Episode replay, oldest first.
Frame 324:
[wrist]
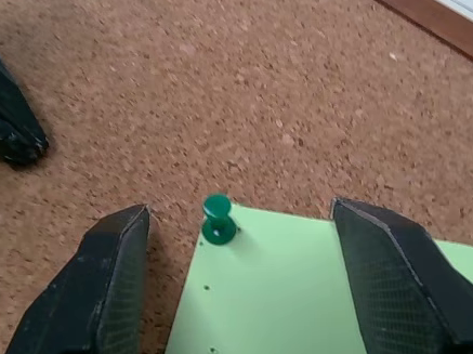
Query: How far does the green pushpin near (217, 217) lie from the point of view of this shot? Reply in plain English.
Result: From where the picture was taken, the green pushpin near (217, 217) is about 102 mm away.
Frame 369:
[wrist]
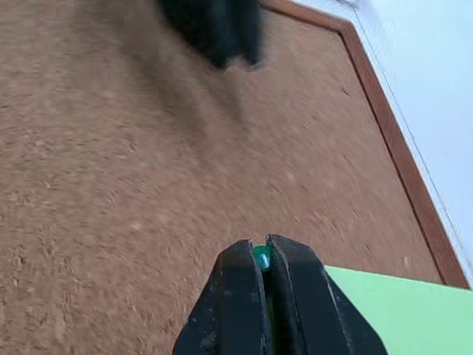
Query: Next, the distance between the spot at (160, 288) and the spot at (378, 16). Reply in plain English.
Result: The spot at (160, 288) and the spot at (378, 16) sit about 348 mm from each other.
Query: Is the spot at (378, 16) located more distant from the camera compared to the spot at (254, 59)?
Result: yes
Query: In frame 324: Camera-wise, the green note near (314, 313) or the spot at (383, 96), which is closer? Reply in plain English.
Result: Between the green note near (314, 313) and the spot at (383, 96), the one more in the foreground is the green note near (314, 313).
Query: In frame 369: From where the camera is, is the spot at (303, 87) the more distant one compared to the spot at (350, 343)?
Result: yes
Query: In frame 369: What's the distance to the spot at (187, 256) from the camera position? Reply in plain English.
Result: Along the camera's viewing axis, the spot at (187, 256) is 162 mm out.
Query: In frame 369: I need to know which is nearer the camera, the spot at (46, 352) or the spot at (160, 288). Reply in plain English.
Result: Between the spot at (46, 352) and the spot at (160, 288), the one closer to the camera is the spot at (46, 352).
